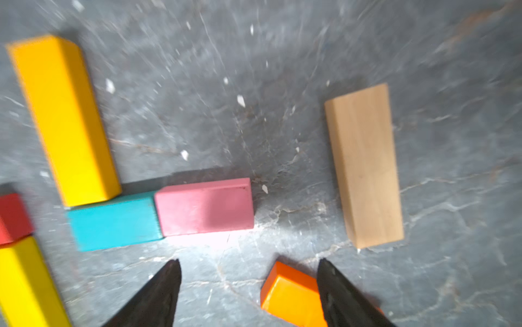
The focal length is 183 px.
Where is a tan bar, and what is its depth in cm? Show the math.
Pixel: (365, 164)
Endpoints: (355, 92), (376, 245)
Span in the image = √((376 − 355)² + (245 − 92)²) = 154 px
Real span ≈ 9.0 cm
Distance = focal length × real span / span in the image = 183 × 9.0 / 154 = 10.7 cm
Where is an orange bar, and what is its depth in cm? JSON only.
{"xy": [288, 294], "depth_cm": 12.7}
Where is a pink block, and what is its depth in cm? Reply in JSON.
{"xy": [204, 206], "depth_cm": 11.6}
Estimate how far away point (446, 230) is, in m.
0.129
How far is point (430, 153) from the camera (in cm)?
11.9
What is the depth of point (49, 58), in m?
0.102
